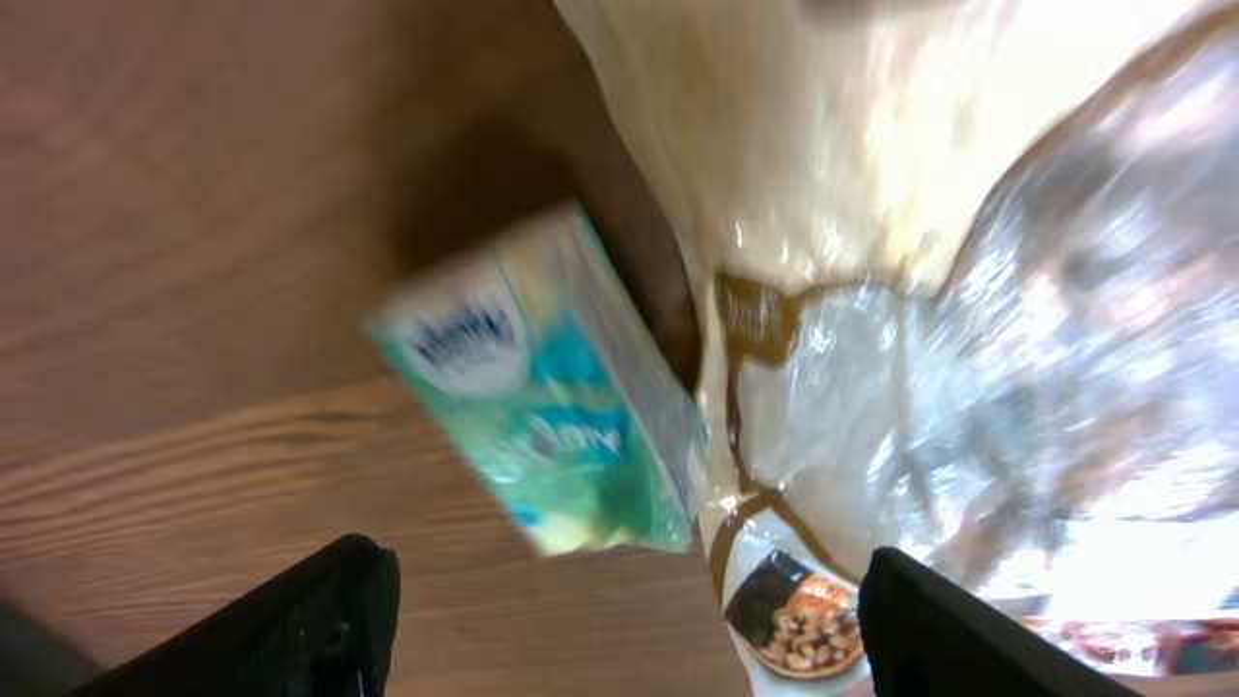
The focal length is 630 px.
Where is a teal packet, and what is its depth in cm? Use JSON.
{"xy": [513, 339], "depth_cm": 12.5}
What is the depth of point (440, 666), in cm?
25.3
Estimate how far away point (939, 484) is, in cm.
13.5
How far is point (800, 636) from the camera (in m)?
0.169
